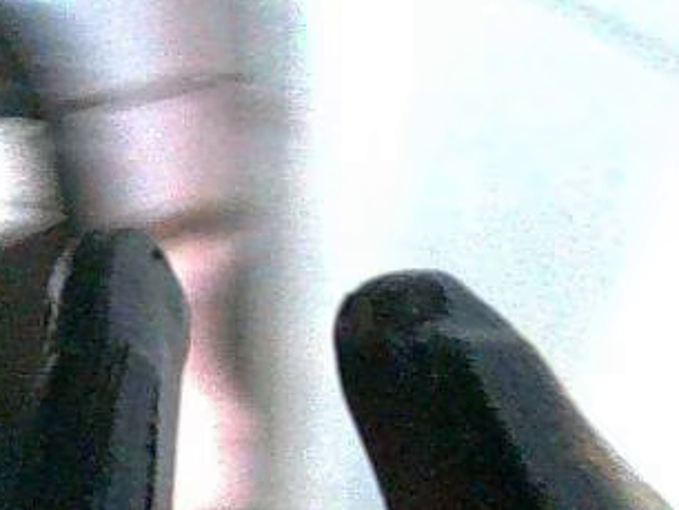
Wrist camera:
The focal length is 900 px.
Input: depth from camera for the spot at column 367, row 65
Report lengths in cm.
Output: 27.9
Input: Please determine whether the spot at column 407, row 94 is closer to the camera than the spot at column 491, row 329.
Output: No
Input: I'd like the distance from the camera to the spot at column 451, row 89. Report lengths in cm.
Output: 26.2
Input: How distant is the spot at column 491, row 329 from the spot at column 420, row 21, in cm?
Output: 19.0
